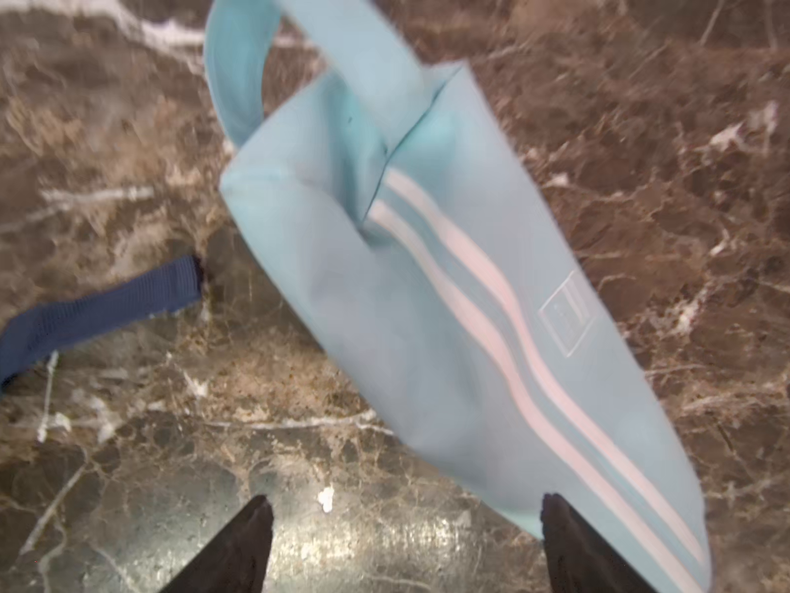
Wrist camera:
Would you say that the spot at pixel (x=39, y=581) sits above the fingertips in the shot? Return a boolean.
False
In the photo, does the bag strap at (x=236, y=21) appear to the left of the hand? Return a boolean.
True
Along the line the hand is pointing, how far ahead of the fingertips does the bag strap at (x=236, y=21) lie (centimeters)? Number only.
13.2
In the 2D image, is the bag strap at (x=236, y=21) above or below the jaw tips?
Above
